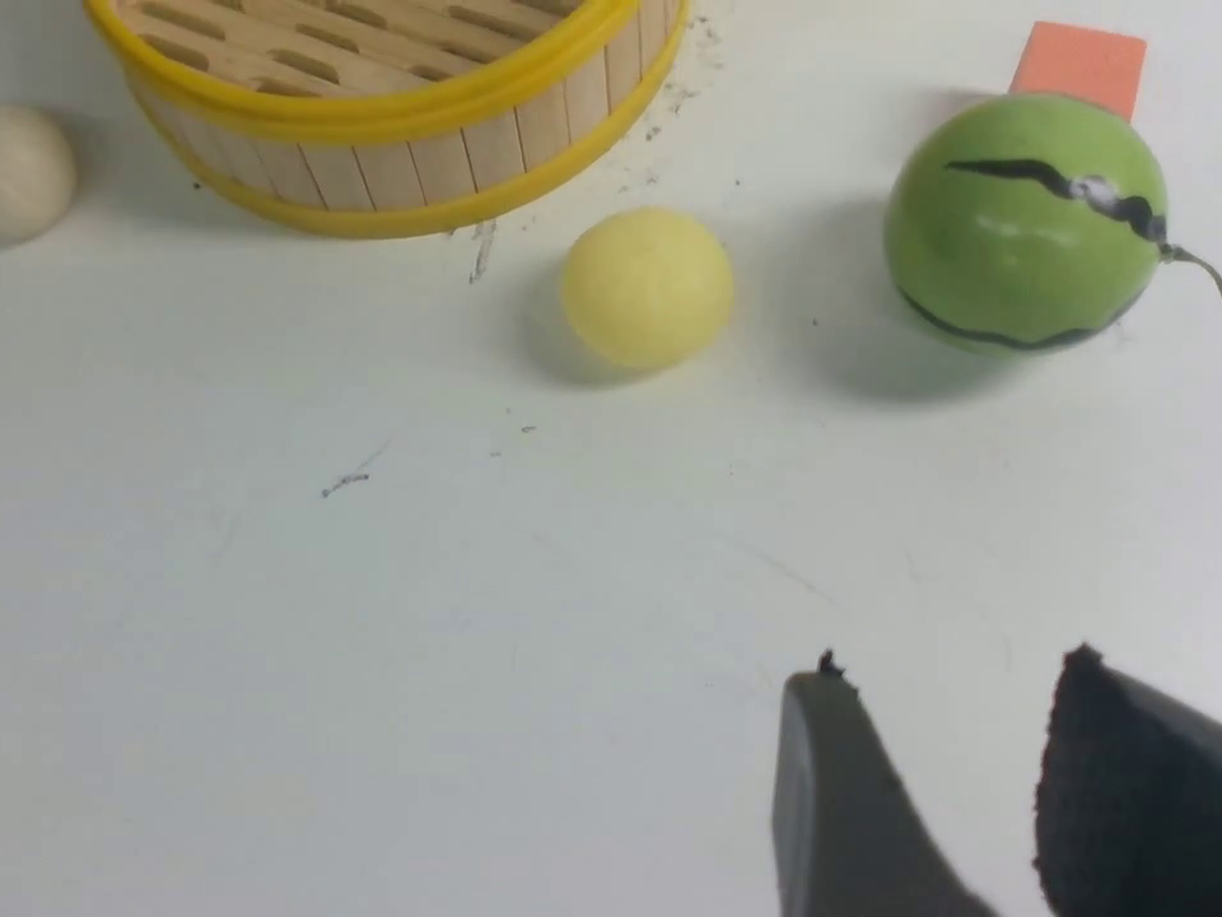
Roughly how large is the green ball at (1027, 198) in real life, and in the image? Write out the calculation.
True span ≈ 6.9 cm
Endpoints: (1027, 94), (1027, 349)
Span in the image = 349 − 94 = 255 px
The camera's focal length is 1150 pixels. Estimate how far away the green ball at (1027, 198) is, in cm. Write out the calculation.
Depth = focal length × true span ÷ span in the image = 1150 × 6.9 ÷ 255 = 31.1 cm
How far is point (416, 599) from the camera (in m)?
0.363
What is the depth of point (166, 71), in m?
0.366
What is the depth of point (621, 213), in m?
0.368
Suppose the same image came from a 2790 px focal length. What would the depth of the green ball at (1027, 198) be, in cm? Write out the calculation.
Depth = focal length × true span ÷ span in the image = 2790 × 6.9 ÷ 255 = 75.5 cm
